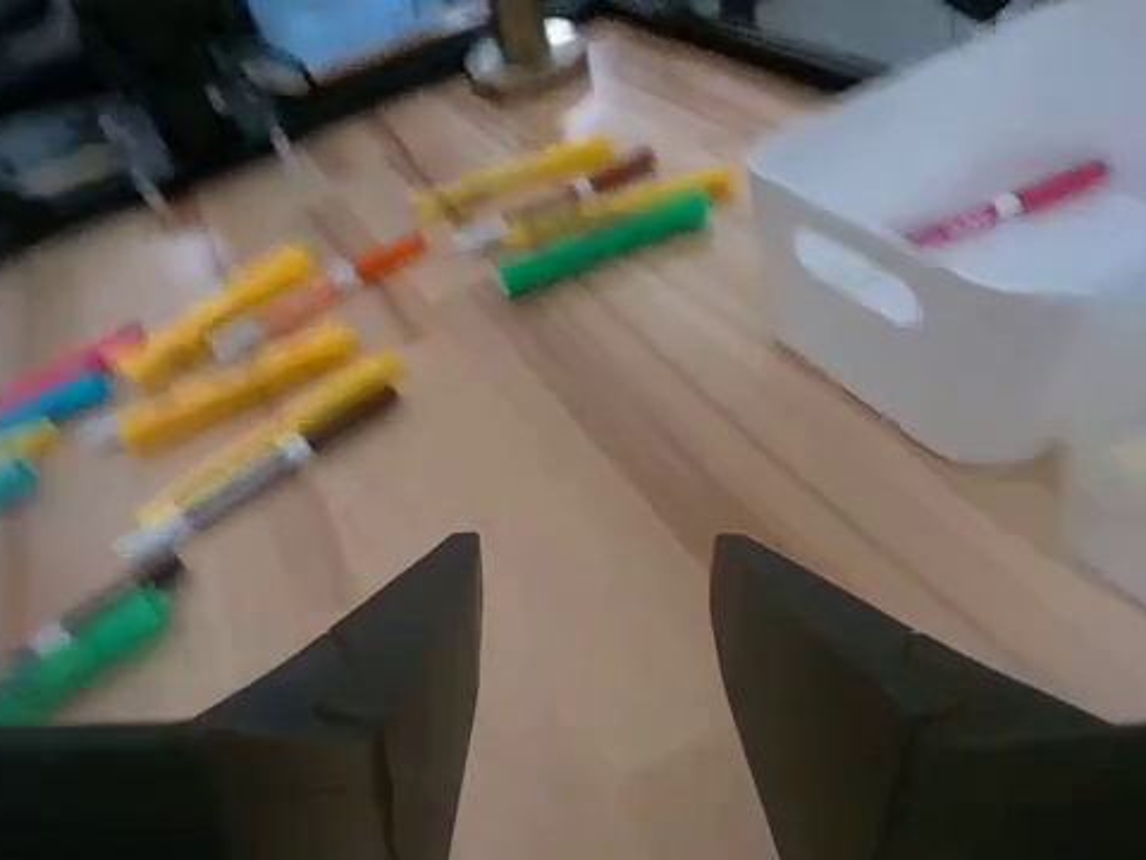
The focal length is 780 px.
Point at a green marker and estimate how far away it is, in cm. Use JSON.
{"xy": [676, 216], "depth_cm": 41.1}
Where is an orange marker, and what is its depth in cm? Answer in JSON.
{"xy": [280, 318], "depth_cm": 43.6}
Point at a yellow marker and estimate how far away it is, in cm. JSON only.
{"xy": [581, 154], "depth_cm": 49.6}
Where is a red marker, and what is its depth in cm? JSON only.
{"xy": [1087, 175], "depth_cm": 35.5}
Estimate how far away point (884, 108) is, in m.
0.314
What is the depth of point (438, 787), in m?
0.078
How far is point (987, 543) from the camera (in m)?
0.250
